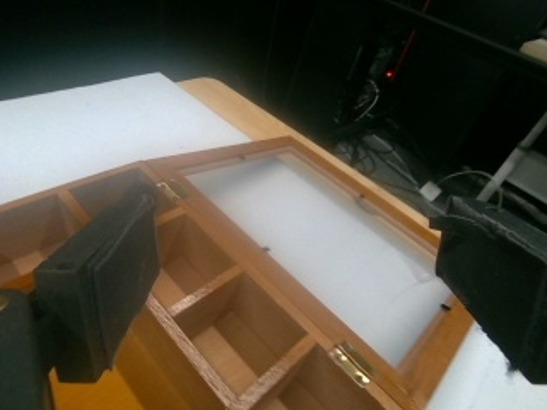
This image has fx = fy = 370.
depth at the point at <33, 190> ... 12.4 inches
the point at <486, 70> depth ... 53.6 inches
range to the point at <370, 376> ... 8.1 inches
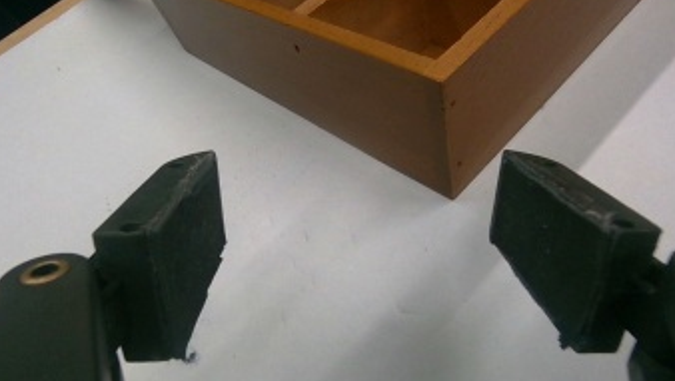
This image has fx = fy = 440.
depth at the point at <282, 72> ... 6.9 inches
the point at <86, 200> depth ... 7.9 inches
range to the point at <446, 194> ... 5.8 inches
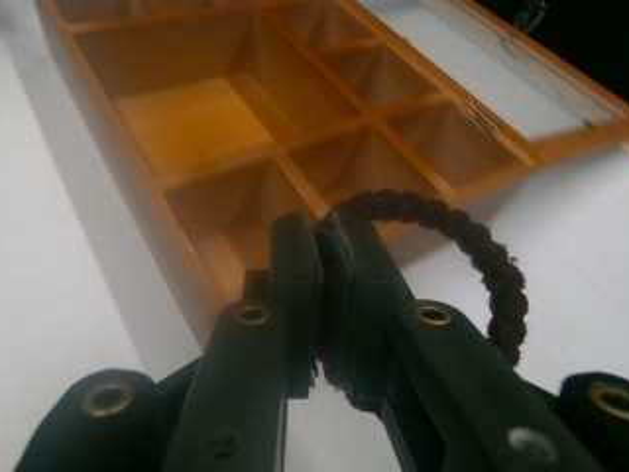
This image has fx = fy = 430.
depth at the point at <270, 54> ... 11.2 inches
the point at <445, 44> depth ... 16.2 inches
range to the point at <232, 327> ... 2.8 inches
